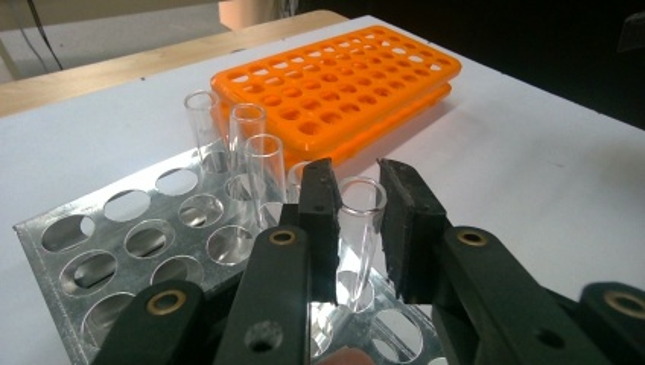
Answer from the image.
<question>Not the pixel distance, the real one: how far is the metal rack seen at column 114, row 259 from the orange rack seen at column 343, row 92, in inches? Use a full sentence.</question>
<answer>The vector from the metal rack seen at column 114, row 259 to the orange rack seen at column 343, row 92 has a length of 8.9 inches.</answer>
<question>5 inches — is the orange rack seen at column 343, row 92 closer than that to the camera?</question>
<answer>nope</answer>
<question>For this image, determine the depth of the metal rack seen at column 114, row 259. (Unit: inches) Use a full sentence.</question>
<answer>The z-distance from the camera to the metal rack seen at column 114, row 259 is 5.0 inches.</answer>
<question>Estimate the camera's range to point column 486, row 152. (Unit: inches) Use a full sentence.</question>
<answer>In this image, the depth of point column 486, row 152 is roughly 12.9 inches.</answer>
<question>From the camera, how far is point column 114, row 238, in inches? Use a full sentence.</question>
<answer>The depth of point column 114, row 238 is 5.2 inches.</answer>
